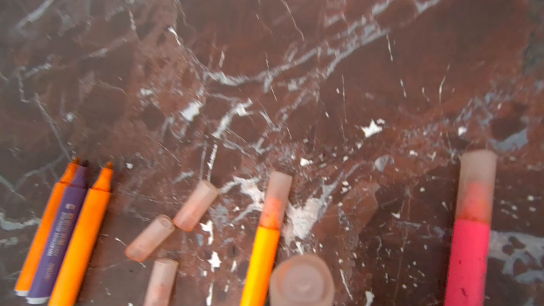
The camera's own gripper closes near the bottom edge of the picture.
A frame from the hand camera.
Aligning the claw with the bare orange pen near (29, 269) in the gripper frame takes 24.2 centimetres to the left and 8.0 centimetres down.
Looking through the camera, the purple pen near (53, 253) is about 20.7 centimetres away.
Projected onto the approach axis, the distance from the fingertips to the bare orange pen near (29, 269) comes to 8.9 centimetres.
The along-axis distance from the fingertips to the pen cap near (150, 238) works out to 7.6 centimetres.
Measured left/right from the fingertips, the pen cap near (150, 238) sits 11.1 centimetres to the left.
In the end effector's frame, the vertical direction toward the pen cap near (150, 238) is down.
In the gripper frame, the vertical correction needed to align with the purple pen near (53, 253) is 6.8 centimetres down.
